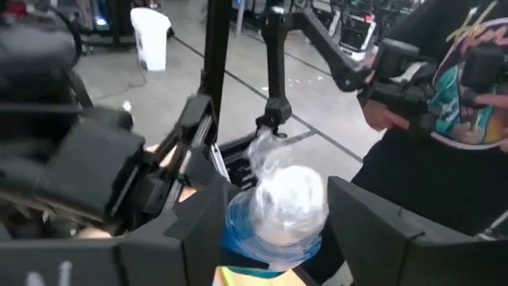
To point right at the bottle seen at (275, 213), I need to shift 0.1 centimeters left and 1.7 centimeters down.
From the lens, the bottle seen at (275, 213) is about 12.3 centimeters away.
